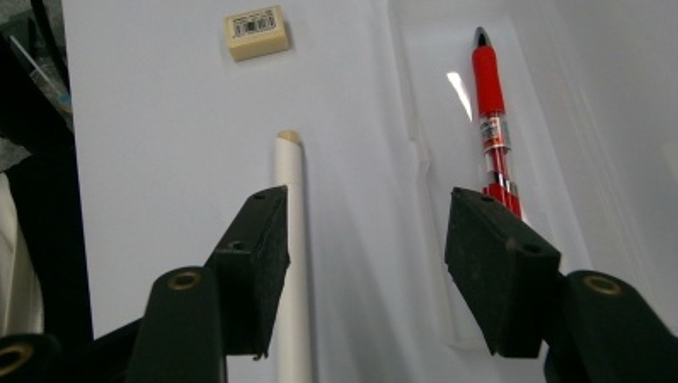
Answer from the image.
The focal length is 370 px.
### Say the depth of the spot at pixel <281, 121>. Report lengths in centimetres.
19.2cm.

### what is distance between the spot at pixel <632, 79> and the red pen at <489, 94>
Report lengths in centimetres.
7.8cm.

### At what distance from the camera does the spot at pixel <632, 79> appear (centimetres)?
18.8cm.

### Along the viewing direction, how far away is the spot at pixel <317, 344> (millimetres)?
153mm.

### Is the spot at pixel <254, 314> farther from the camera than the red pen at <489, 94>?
No.

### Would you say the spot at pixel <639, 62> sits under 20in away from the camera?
Yes.

